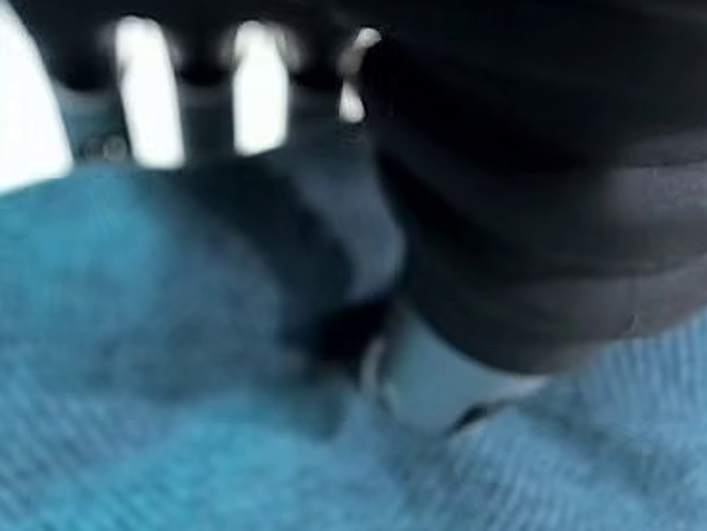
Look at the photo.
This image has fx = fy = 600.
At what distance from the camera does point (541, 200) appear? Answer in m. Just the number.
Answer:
0.070
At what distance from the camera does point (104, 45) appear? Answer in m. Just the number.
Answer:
0.107
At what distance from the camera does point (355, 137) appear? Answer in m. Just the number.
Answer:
0.121
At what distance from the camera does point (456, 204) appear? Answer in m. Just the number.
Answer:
0.075
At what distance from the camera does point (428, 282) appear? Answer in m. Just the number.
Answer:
0.081
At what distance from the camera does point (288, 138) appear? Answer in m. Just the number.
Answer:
0.116
